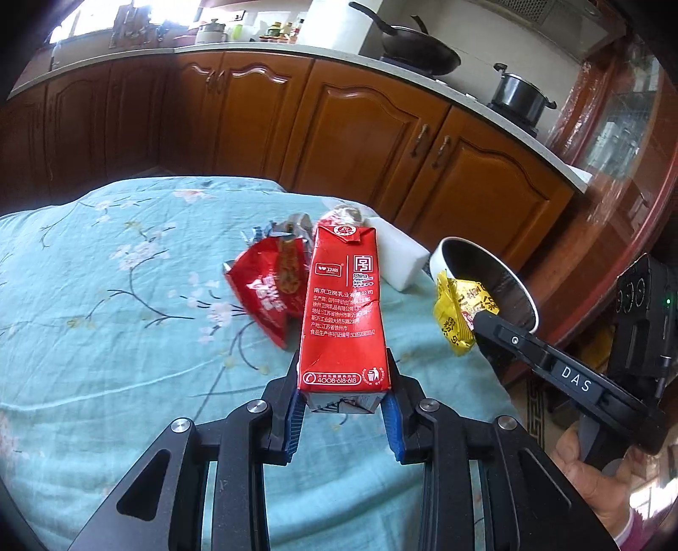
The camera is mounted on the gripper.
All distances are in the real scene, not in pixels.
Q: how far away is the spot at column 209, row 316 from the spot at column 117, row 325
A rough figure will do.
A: about 0.09 metres
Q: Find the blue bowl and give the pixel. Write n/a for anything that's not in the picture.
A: n/a
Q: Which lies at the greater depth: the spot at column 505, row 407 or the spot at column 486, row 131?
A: the spot at column 486, row 131
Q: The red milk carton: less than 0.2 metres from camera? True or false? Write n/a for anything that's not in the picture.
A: true
